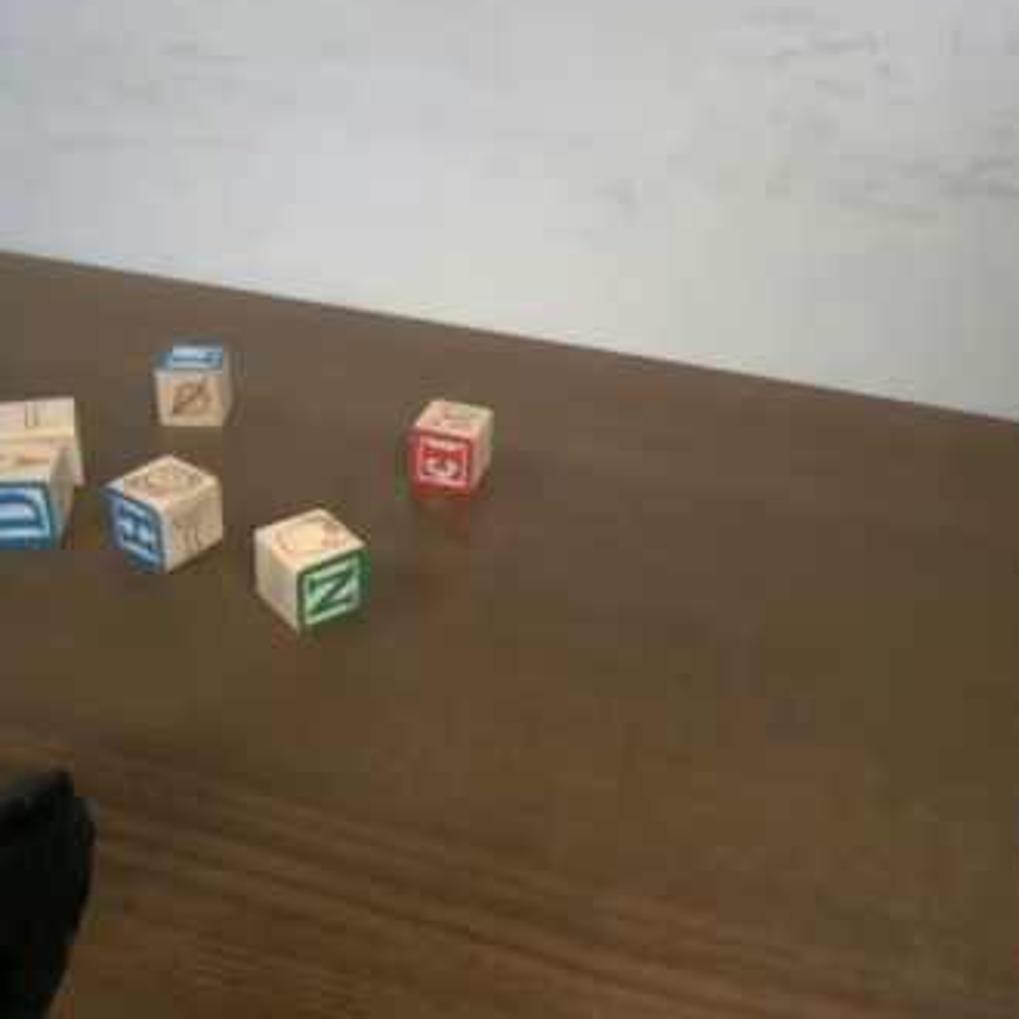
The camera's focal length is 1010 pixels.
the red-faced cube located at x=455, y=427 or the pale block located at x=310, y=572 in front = the pale block
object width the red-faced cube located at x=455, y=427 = 3.7 cm
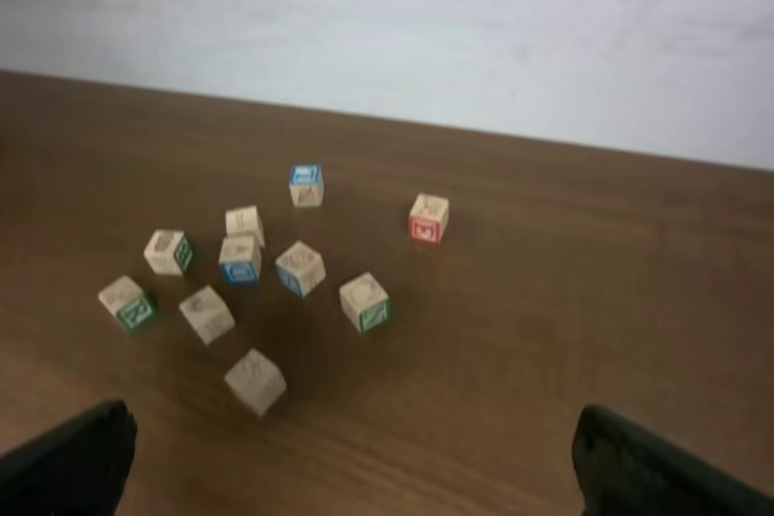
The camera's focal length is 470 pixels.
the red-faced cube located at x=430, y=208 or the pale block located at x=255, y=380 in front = the pale block
